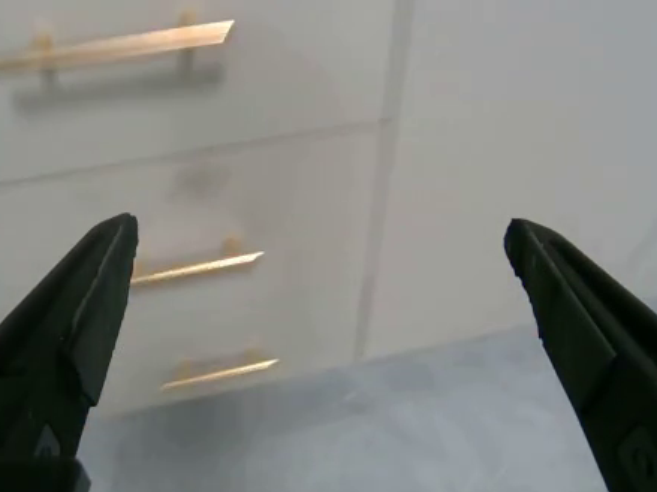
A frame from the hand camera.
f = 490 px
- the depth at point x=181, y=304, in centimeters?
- Point x=181, y=304 sits about 60.5 cm away.
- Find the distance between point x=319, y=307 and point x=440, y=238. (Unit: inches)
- My estimate is 7.7 in.
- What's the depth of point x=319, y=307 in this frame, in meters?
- Point x=319, y=307 sits about 0.706 m away.
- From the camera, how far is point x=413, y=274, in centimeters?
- Depth: 72.5 cm.
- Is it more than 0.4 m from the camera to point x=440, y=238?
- Yes
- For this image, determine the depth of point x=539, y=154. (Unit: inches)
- Approximately 24.3 in.
